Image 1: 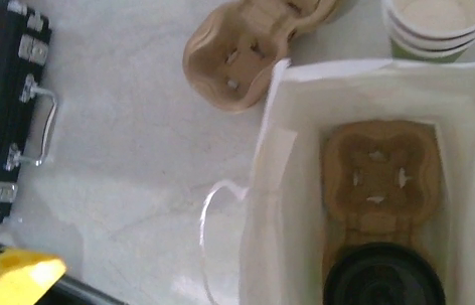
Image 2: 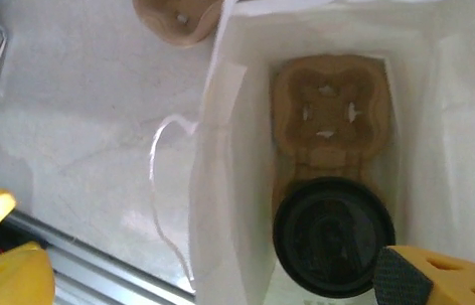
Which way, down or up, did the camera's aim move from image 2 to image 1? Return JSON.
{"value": "up"}

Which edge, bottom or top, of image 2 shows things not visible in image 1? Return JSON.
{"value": "bottom"}

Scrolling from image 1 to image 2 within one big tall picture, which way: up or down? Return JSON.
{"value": "down"}

